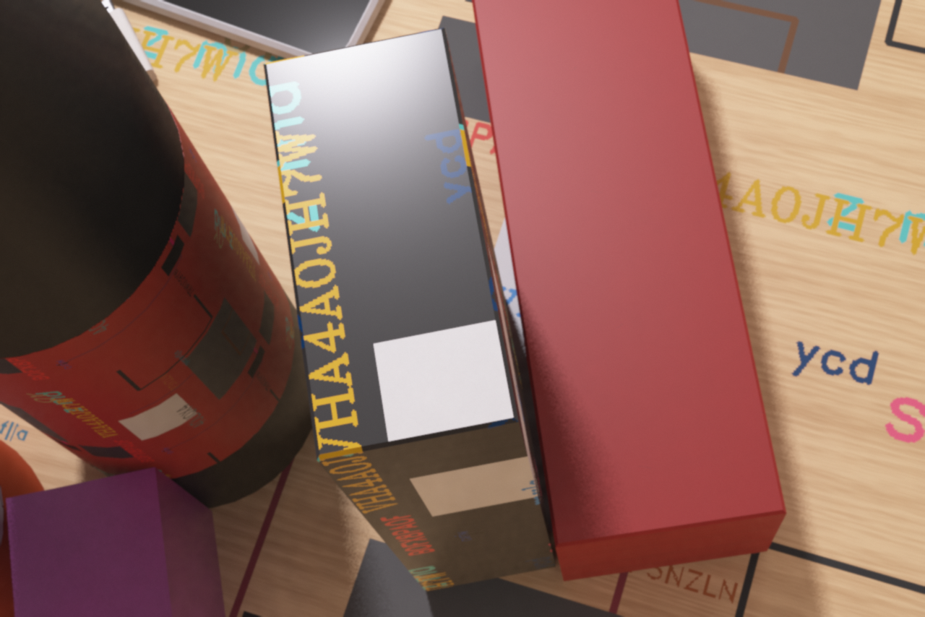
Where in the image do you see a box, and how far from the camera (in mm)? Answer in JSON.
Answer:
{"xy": [405, 310], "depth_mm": 280}

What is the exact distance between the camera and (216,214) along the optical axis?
334 millimetres

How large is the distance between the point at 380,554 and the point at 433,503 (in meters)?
0.112

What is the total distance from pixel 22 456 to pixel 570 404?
180 millimetres

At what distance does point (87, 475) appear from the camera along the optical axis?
446 millimetres

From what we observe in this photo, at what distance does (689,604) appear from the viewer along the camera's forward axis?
415 mm

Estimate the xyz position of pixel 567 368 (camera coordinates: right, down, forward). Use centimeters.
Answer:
(2.8, 1.6, 38.4)

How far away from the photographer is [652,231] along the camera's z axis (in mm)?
395

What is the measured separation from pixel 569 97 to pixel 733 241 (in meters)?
0.077

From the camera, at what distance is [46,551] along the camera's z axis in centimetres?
38.0

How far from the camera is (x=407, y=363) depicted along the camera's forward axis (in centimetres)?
27.7

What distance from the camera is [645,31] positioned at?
0.416m

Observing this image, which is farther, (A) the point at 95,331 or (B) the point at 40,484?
(B) the point at 40,484

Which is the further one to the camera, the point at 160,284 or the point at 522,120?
the point at 522,120

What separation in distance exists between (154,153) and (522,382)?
18.1 centimetres

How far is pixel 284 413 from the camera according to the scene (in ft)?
1.360

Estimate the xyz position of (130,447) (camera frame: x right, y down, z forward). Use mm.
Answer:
(-84, 35, 369)

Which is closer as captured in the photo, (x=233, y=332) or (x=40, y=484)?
(x=233, y=332)
